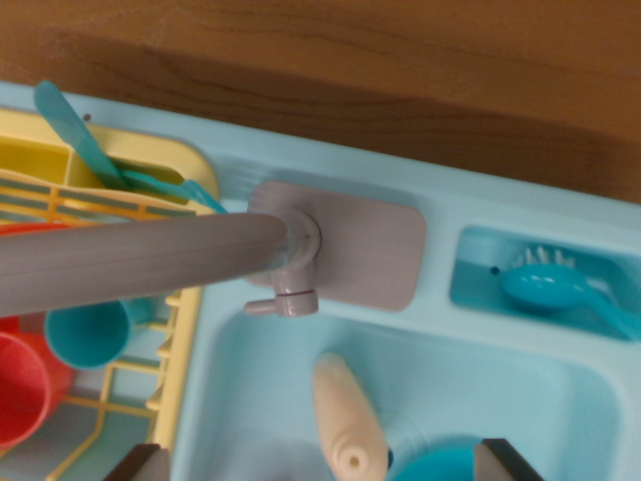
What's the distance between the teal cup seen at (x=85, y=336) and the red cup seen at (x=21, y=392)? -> Around 68 millimeters
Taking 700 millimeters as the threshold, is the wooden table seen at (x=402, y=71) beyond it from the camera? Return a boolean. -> False
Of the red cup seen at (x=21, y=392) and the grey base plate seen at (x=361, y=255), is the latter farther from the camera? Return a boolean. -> False
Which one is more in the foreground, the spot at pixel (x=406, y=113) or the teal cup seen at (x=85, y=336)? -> The teal cup seen at (x=85, y=336)
